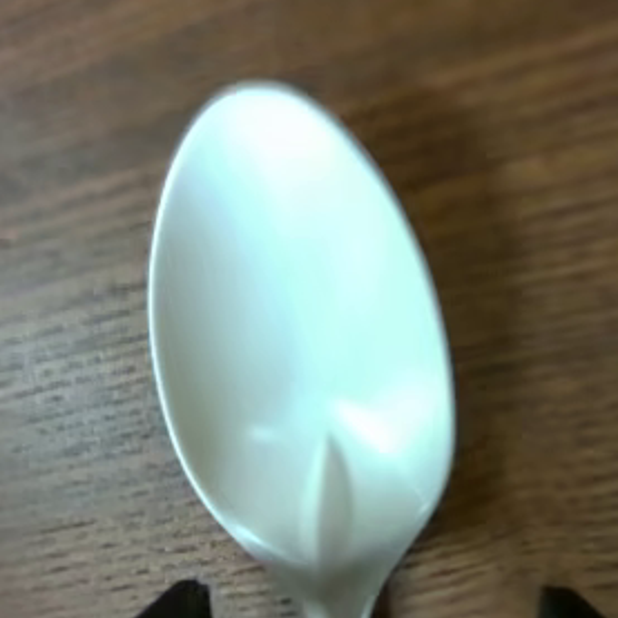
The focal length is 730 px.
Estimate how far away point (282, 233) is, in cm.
8.6
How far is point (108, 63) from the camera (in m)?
0.098
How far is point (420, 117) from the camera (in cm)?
9.2
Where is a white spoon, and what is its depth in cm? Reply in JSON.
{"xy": [297, 329], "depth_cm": 8.8}
